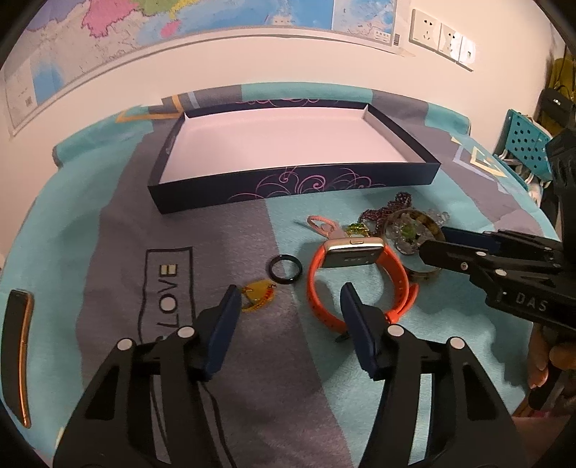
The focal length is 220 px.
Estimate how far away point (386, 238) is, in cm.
16.8
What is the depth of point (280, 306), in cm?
13.1
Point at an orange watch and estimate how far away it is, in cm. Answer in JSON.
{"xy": [349, 251], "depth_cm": 13.6}
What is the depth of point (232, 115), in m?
0.287
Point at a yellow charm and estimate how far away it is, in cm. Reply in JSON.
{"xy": [259, 293], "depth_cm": 12.6}
